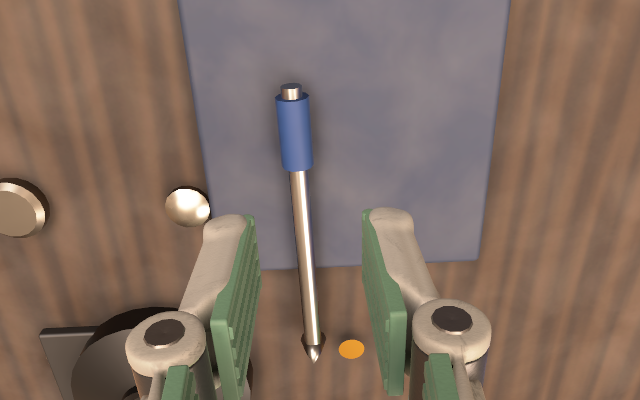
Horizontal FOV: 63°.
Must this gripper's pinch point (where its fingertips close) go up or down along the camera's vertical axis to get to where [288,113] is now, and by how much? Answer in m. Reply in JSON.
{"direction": "up", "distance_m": 0.060}

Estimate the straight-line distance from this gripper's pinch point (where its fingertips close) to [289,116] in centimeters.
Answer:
11.8

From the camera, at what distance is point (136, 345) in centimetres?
9.7

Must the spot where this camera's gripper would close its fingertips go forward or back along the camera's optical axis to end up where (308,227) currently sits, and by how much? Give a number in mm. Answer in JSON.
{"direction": "forward", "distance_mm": 136}

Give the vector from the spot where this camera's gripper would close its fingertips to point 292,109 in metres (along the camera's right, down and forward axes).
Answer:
(-0.010, -0.062, 0.101)

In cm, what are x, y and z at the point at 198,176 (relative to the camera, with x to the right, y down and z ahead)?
(-6.5, -1.3, 27.6)

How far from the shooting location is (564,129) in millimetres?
268

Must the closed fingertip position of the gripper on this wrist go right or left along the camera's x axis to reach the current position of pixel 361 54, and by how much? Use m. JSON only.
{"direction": "right", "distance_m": 0.022}

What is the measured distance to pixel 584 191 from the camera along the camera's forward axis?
28.6cm

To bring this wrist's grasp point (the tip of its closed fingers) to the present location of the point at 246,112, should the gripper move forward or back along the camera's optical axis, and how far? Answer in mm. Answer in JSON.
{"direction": "forward", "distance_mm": 117}

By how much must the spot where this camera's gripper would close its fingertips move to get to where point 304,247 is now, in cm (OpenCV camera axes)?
(-0.6, 0.5, 14.1)

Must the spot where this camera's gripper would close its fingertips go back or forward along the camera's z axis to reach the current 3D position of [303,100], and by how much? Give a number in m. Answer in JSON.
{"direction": "forward", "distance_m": 0.101}

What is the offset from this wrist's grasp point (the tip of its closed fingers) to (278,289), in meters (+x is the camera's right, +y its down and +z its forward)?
(-0.023, 0.034, 0.178)

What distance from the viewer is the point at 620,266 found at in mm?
310

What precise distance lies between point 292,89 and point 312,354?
0.159m

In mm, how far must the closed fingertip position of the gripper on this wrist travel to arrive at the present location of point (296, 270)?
173

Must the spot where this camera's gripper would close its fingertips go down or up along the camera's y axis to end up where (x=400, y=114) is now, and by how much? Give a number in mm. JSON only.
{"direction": "up", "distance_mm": 63}

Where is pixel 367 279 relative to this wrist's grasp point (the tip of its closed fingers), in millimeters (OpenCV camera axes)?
(15, 0, 1)
